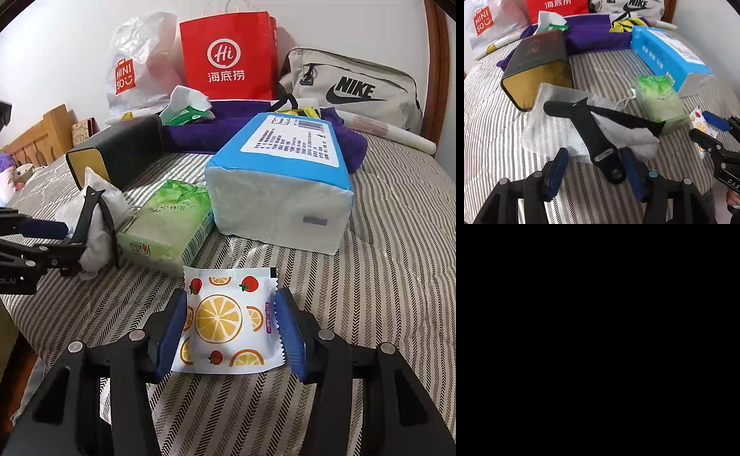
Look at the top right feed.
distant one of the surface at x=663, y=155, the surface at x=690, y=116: the surface at x=690, y=116
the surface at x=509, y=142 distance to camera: 11.7 cm
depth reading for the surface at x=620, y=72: 19.2 cm
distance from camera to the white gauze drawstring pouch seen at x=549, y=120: 13.0 cm
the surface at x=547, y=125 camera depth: 12.8 cm
